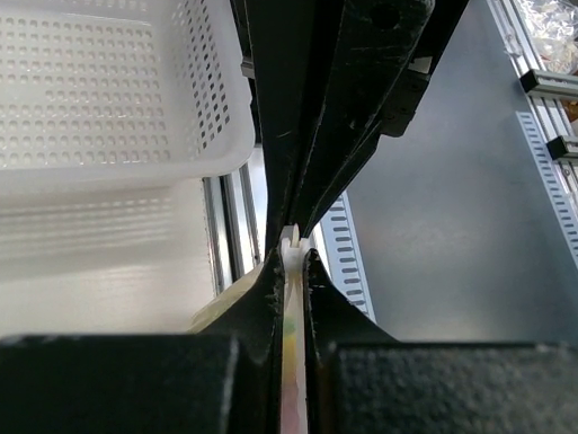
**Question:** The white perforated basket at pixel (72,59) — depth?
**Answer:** About 42.5 cm.

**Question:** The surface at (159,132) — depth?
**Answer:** About 43.2 cm.

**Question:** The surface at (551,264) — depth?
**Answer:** About 57.7 cm.

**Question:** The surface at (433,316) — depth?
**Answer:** About 47.5 cm.

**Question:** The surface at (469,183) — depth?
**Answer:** About 57.4 cm.

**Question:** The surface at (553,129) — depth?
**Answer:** About 69.7 cm.

